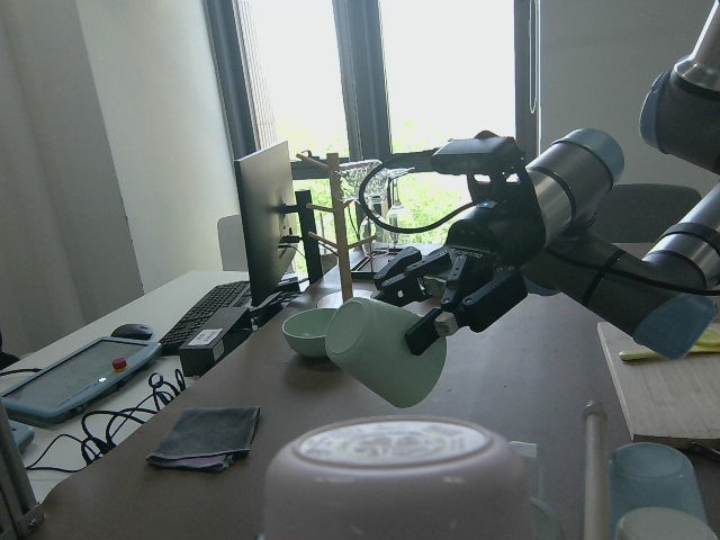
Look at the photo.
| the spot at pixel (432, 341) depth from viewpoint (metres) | 0.43 |
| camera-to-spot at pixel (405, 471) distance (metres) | 0.13 |
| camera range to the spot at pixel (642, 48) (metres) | 2.14 |
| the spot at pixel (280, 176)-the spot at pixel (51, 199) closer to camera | spot at pixel (280, 176) |
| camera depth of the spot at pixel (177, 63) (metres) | 2.85 |
